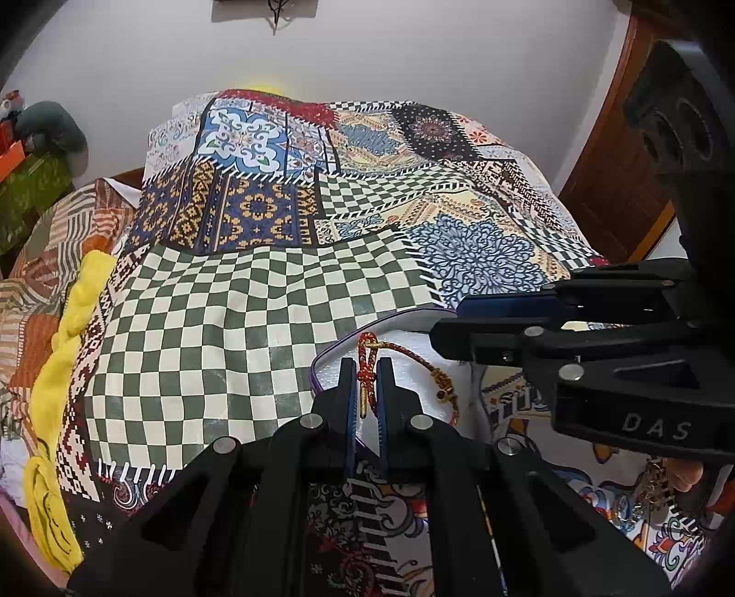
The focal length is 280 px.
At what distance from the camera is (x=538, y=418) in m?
0.138

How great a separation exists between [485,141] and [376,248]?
48.5cm

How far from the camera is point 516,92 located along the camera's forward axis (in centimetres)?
109.6

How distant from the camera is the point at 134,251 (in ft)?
0.730

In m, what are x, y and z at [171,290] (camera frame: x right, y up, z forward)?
(-0.143, 0.004, 0.169)

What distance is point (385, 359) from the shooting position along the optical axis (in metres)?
0.119

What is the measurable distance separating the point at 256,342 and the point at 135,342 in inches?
3.42

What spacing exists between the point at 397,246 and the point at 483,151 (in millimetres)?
442

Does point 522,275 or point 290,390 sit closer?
point 290,390

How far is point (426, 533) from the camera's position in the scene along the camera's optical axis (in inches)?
4.26

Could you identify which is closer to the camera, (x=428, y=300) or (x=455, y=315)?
(x=455, y=315)

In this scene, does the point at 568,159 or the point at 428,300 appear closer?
the point at 428,300

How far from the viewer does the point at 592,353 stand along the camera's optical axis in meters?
0.063

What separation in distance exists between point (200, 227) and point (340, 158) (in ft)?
0.823

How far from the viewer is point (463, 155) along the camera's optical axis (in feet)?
1.662

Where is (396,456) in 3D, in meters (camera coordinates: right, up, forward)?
(0.008, -0.044, 0.068)

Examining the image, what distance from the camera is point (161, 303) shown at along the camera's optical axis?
160 millimetres

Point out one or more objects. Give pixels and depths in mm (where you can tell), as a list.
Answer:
- patchwork bedspread (257, 294): 193 mm
- yellow cloth (69, 322)
- purple-rimmed tray (322, 363): 139 mm
- wooden door (630, 152)
